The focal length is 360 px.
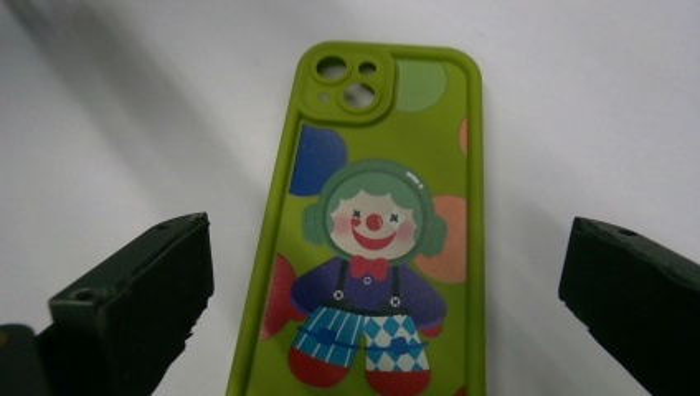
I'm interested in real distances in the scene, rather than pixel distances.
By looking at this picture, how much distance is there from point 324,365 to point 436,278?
4.4 centimetres

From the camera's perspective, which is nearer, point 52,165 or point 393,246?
point 393,246

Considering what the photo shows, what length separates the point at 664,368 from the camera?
0.064m

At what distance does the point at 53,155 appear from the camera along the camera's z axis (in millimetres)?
155

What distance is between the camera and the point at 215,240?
0.137 m

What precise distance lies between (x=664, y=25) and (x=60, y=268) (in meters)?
0.274

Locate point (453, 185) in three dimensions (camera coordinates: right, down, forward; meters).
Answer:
(0.037, -0.004, 0.127)

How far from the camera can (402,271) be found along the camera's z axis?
117 mm

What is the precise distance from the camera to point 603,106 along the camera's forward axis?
0.147 m

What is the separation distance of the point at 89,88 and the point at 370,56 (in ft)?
0.436

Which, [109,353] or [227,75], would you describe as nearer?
[109,353]

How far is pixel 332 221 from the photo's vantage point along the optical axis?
124 millimetres

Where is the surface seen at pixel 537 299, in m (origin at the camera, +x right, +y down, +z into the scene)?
(0.064, 0.035, 0.121)

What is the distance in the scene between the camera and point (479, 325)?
0.357 feet

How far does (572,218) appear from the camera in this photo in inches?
5.15

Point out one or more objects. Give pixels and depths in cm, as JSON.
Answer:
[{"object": "case", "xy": [380, 205], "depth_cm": 12.5}]

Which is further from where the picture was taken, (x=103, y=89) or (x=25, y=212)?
(x=103, y=89)
